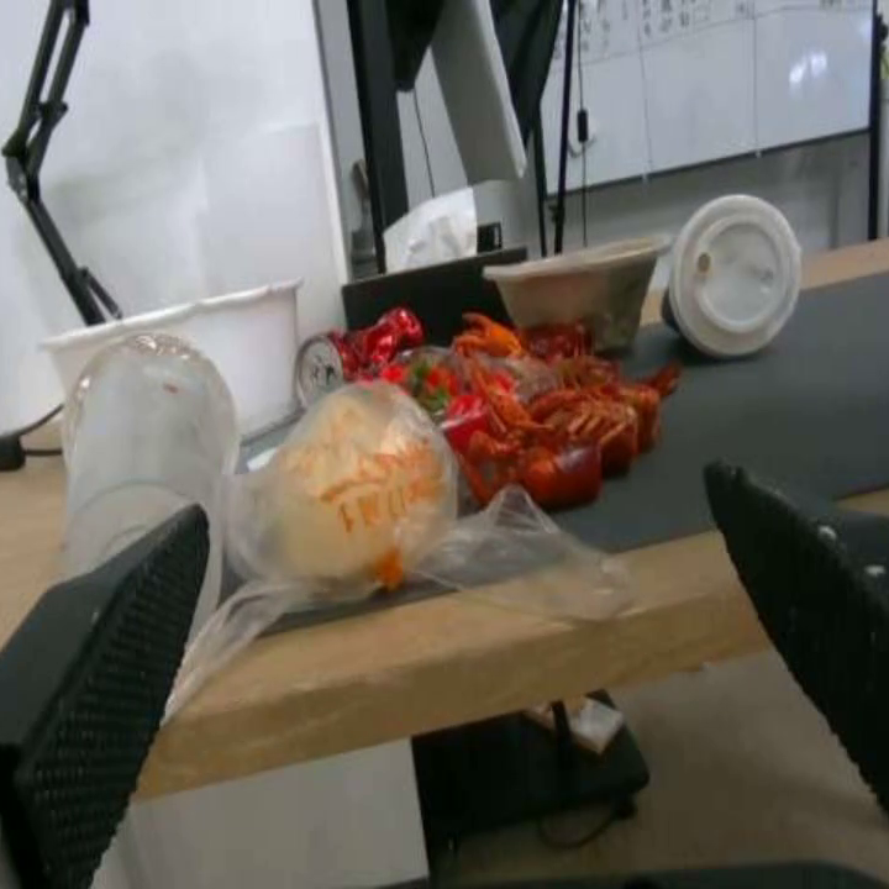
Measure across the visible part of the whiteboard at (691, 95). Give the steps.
Real size ≈ 131.6 cm
Edges: (573, 95), (869, 95)
Size in pixels = 869 - 573 = 296 px
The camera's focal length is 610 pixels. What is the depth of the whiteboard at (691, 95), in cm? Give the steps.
Distance from the camera = focal length * real size / size in pixels = 610 * 131.6 / 296 = 271.2 cm
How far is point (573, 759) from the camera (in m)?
1.15
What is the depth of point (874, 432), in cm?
28.8
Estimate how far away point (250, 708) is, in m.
0.20
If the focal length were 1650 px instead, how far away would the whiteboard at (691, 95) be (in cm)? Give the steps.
Distance from the camera = focal length * real size / size in pixels = 1650 * 131.6 / 296 = 733.6 cm
